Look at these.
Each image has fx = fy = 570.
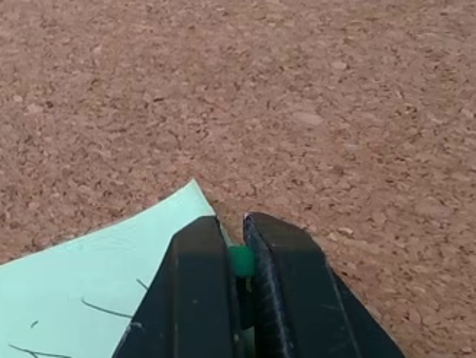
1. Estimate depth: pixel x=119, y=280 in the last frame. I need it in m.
0.106
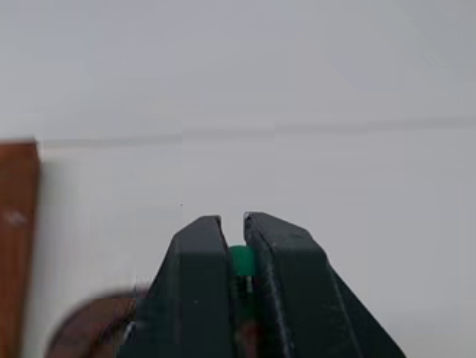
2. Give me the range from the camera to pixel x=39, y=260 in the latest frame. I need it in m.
0.169
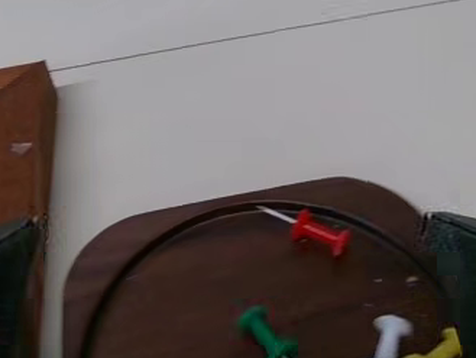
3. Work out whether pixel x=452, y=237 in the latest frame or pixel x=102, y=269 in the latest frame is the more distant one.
pixel x=102, y=269 in the latest frame
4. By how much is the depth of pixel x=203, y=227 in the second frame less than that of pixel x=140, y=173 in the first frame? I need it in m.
0.037
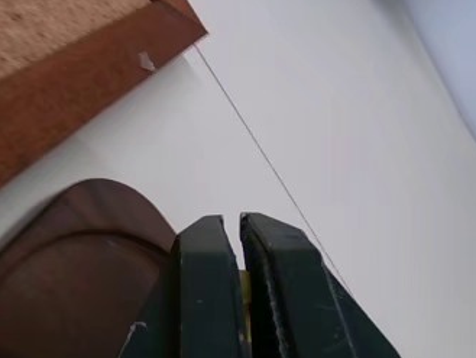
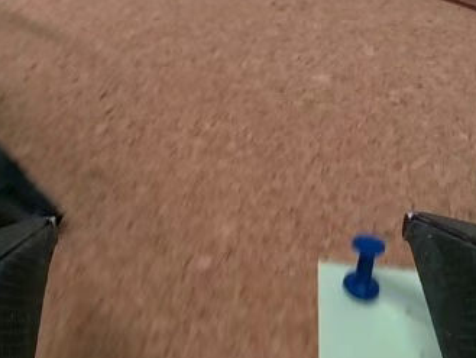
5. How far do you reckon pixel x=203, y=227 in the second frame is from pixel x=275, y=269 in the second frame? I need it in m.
0.016
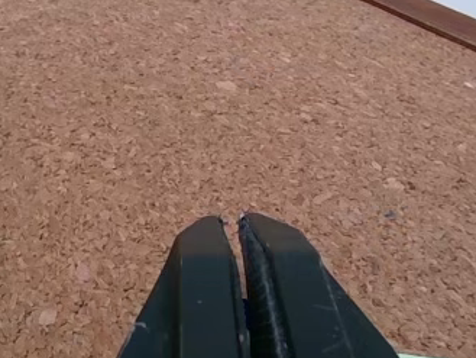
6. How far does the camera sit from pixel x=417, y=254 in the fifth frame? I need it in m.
0.109
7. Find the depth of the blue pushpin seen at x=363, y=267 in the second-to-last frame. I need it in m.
0.121
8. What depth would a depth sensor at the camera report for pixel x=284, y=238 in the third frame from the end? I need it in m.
0.084
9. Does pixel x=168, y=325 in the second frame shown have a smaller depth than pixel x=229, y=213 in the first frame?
Yep
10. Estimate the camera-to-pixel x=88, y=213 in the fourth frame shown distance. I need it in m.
0.119
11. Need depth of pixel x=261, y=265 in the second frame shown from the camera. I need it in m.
0.082
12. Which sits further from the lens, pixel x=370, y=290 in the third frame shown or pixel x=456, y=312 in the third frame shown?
pixel x=370, y=290 in the third frame shown
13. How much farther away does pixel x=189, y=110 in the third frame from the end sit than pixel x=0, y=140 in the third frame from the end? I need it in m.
0.076
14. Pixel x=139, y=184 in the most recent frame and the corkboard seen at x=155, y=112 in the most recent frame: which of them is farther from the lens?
corkboard seen at x=155, y=112 in the most recent frame
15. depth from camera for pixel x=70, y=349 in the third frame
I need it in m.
0.127
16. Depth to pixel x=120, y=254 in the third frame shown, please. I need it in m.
0.143
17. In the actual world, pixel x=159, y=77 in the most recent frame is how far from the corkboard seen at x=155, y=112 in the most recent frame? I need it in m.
0.018
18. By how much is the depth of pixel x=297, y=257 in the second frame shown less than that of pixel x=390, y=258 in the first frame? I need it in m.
0.031
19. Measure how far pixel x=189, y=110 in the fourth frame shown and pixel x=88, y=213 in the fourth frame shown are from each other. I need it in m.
0.068
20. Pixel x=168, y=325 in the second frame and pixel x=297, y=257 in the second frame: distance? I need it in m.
0.021
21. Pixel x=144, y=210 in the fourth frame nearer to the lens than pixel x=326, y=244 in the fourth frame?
Yep
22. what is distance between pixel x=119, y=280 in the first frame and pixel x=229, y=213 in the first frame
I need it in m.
0.026
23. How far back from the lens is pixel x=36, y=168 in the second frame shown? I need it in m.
0.194
